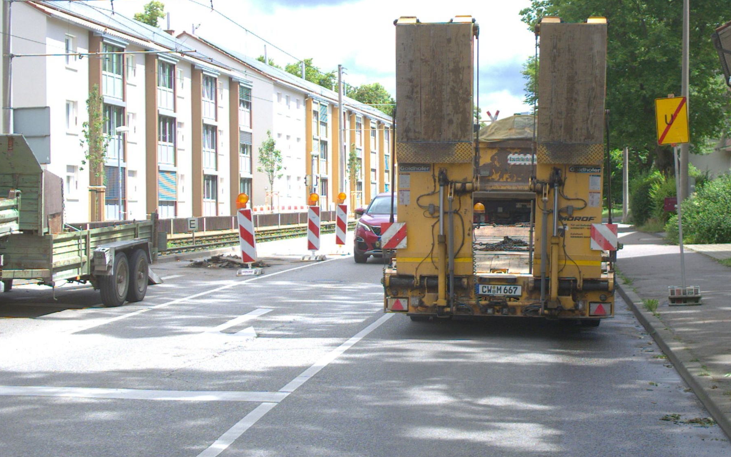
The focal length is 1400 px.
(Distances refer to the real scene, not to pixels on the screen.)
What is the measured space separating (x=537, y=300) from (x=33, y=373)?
5.51m

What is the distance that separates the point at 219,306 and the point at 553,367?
7374 mm

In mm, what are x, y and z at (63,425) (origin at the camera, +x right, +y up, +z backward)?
(-2056, -1329, -9523)

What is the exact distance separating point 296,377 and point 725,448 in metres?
4.27

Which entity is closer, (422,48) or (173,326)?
(422,48)

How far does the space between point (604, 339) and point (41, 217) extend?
23.0 ft

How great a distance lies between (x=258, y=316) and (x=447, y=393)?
23.5 ft

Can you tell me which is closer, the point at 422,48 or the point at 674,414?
the point at 674,414

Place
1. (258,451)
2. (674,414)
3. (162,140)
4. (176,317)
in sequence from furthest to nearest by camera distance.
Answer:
(162,140) > (176,317) > (674,414) > (258,451)

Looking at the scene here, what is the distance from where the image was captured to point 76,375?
39.7 feet

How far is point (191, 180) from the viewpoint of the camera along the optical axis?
71.3 m

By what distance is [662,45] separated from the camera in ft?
172

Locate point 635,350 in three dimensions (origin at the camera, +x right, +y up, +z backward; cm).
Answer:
(281, -126, -1459)

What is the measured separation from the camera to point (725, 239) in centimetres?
3808

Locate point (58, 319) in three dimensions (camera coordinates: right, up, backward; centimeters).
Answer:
(-381, -112, -1735)

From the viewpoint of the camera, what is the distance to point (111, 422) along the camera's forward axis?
9638 millimetres

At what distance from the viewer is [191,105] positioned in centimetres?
7060

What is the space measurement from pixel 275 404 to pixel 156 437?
5.30ft

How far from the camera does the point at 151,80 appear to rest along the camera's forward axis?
6457cm

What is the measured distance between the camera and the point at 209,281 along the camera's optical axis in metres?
24.9

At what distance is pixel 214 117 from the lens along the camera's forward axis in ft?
238

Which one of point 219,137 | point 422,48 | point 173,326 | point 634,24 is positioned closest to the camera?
point 422,48

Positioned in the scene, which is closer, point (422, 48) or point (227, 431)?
point (227, 431)
